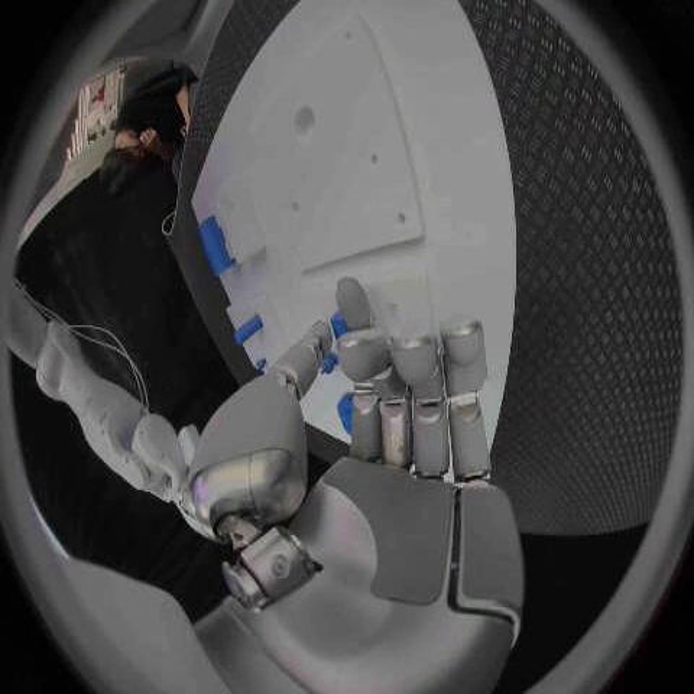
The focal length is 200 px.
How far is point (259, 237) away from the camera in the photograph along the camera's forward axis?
172 millimetres

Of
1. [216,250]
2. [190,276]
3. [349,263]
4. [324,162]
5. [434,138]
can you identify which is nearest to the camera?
[434,138]

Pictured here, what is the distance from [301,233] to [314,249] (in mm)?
16

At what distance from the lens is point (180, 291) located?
1.496 feet

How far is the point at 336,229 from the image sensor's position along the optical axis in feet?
0.406

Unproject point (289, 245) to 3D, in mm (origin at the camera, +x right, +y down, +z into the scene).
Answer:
(-55, -72, 162)

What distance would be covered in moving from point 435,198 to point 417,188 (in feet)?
0.038

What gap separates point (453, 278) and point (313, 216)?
0.333ft

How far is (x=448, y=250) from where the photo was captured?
0.102m

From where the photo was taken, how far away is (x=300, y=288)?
0.181 meters

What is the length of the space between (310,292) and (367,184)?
93 mm

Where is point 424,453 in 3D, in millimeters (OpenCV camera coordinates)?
(34, 41, 84)

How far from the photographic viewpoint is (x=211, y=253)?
0.636 feet

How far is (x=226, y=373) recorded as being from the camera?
61.1 cm

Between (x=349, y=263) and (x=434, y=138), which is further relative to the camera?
(x=349, y=263)

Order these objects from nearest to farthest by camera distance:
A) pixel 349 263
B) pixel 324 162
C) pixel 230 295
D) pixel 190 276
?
1. pixel 324 162
2. pixel 349 263
3. pixel 230 295
4. pixel 190 276

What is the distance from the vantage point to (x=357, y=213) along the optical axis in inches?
4.38

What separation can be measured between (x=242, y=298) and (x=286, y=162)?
7.47 inches

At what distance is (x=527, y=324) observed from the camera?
0.094m

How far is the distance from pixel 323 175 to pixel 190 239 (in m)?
0.395

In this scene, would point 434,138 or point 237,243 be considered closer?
point 434,138

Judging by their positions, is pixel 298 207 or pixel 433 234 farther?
pixel 298 207

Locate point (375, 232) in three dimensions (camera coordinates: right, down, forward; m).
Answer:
(0.014, -0.056, 0.111)
